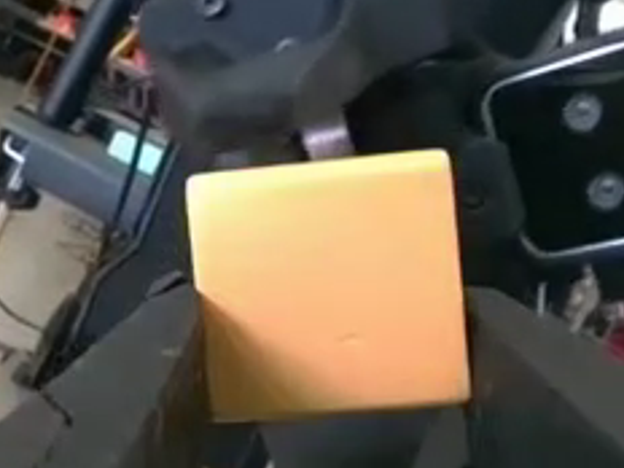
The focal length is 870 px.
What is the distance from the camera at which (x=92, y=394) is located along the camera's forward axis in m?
0.07

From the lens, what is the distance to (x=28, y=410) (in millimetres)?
72

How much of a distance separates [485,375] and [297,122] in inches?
3.52

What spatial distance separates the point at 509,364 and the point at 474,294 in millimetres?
17

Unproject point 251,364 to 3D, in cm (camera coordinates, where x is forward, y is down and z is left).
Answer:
(10.2, 1.5, 0.7)

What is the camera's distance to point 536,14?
0.819 feet

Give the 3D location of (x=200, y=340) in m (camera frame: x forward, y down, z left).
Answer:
(0.096, 0.011, 0.012)

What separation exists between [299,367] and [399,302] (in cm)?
1.4

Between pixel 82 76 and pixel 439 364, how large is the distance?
99.2 centimetres

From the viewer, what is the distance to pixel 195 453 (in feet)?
0.30

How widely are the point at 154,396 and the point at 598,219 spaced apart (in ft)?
0.48

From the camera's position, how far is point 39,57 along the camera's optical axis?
5.48 metres

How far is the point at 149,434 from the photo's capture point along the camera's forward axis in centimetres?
7.0

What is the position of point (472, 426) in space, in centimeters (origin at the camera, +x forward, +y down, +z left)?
(10.1, 2.1, -1.8)

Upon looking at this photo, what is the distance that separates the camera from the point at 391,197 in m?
0.10

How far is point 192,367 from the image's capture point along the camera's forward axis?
3.50 inches

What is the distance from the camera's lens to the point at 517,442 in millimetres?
88
